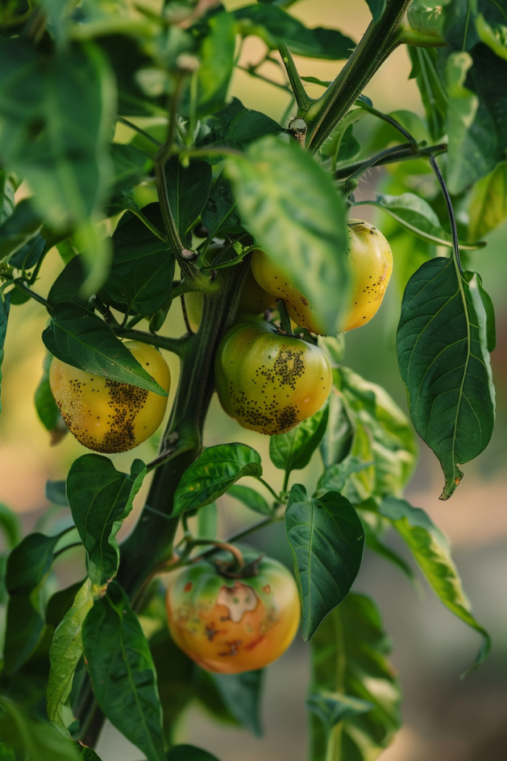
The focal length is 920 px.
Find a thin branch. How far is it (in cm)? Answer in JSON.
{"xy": [449, 212], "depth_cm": 42.9}
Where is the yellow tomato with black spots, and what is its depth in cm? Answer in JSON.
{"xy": [361, 273], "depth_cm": 41.8}
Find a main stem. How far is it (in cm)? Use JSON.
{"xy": [187, 447], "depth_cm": 45.1}
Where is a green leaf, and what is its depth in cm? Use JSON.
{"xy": [447, 365], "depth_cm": 41.7}
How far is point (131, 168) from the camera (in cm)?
33.7
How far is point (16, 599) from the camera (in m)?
0.490
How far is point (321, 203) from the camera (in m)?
0.290
